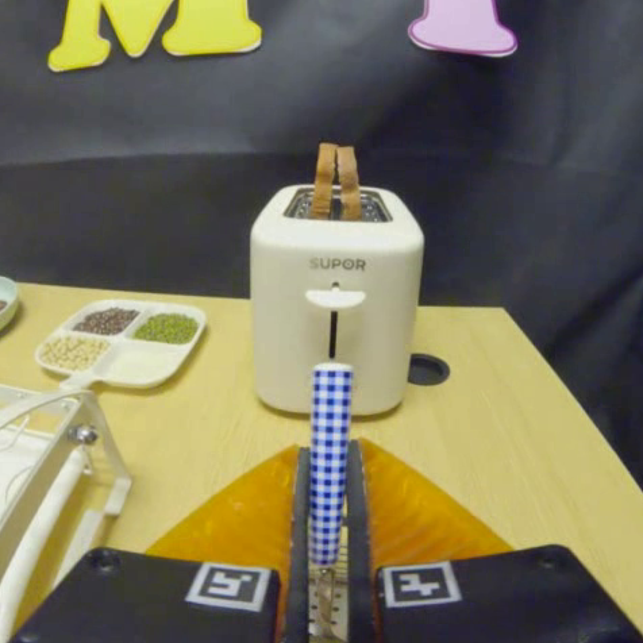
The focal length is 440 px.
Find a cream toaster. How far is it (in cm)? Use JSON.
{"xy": [334, 265], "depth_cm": 26.5}
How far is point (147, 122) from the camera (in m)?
0.526
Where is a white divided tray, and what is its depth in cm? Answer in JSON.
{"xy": [135, 364], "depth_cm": 36.7}
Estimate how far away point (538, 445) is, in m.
0.291
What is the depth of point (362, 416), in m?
0.329
